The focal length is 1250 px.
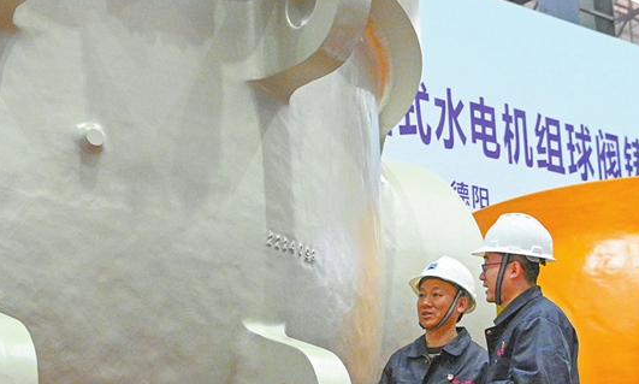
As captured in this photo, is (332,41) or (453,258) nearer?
(332,41)

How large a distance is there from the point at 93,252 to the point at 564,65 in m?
5.53

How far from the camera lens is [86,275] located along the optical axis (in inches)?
76.8

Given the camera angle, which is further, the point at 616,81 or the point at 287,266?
the point at 616,81

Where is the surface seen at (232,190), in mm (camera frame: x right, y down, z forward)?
(-149, -2, 2148)

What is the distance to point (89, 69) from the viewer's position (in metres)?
2.01

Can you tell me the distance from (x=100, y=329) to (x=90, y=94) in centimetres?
38

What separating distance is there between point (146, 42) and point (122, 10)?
7 cm

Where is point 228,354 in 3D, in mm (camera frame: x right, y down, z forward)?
(-156, 277, 2114)

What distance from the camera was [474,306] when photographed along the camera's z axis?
2956 millimetres

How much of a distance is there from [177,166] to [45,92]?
0.25 meters

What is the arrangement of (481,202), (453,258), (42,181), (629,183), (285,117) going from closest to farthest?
(42,181) < (285,117) < (453,258) < (629,183) < (481,202)

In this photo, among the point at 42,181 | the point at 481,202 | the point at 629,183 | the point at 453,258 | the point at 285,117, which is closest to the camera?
the point at 42,181

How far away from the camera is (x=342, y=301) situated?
2383 millimetres

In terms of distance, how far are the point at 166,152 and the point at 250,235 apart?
8.5 inches

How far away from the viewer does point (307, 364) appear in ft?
6.65

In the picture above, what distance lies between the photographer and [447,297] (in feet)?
9.54

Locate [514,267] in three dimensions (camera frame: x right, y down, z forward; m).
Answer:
(0.46, 0.18, 2.96)

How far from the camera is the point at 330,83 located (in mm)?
2431

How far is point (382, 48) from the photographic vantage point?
2.74 metres

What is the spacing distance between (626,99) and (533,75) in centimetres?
89

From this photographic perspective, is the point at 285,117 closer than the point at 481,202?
Yes

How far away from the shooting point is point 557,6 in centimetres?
790
